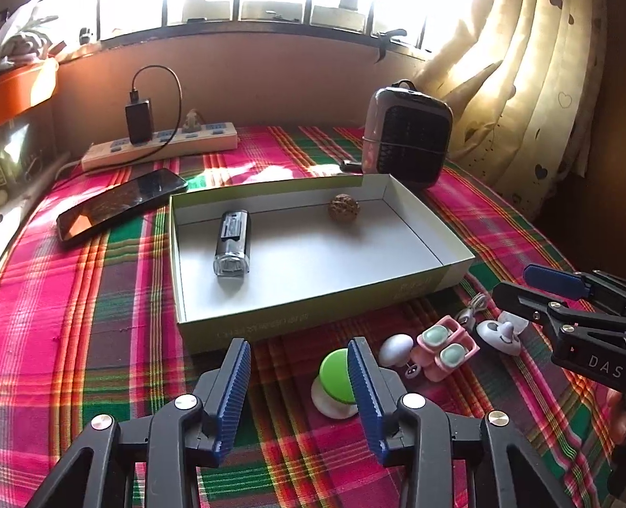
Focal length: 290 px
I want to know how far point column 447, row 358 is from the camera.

16.6 cm, roughly.

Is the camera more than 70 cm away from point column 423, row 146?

No

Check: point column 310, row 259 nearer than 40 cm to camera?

Yes

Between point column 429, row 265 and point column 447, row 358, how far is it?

It's about 11.7 cm.

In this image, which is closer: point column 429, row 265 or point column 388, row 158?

It's point column 429, row 265.

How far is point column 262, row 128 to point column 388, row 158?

28.3 cm

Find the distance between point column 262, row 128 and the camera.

52.0 cm from the camera.

